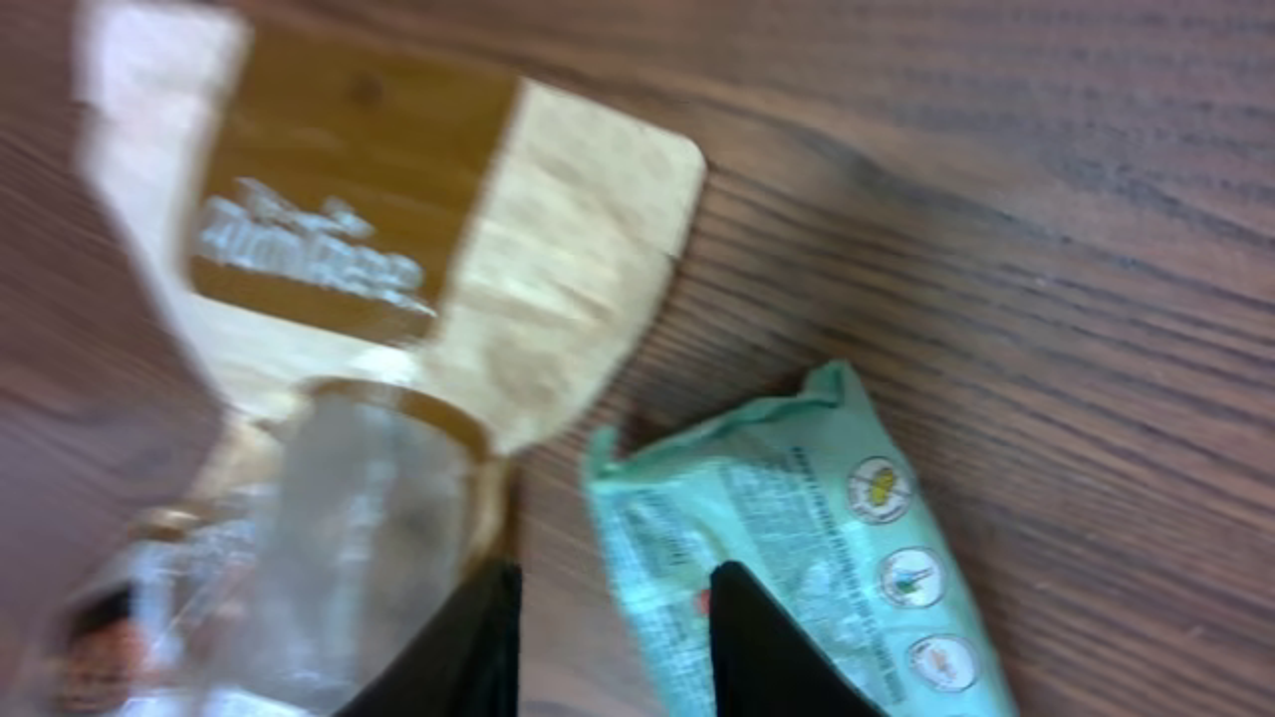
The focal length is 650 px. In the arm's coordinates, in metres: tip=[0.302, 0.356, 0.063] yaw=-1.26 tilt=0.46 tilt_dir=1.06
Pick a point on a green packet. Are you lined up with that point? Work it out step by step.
Green packet: at (797, 538)
Where the gripper would land: (696, 505)
Error right in the picture ≈ 0.021 m
Error up in the picture ≈ -0.005 m
Picture right, in the arm's axes = (cos(yaw), sin(yaw)) = (cos(-1.26), sin(-1.26)) = (0.306, -0.952)
Picture up, in the arm's axes = (-sin(yaw), cos(yaw)) = (0.952, 0.306)
Move = error right * picture right + error up * picture up = 0.021 * (0.306, -0.952) + (-0.005) * (0.952, 0.306) = (0.002, -0.022) m
Target = tip + move = (0.302, 0.356) + (0.002, -0.022) = (0.304, 0.334) m
Length of the move = sqrt(0.002^2 + (-0.022)^2) = 0.022 m
Lined up (within 0.02 m)? 0.022 >= 0.02, so no
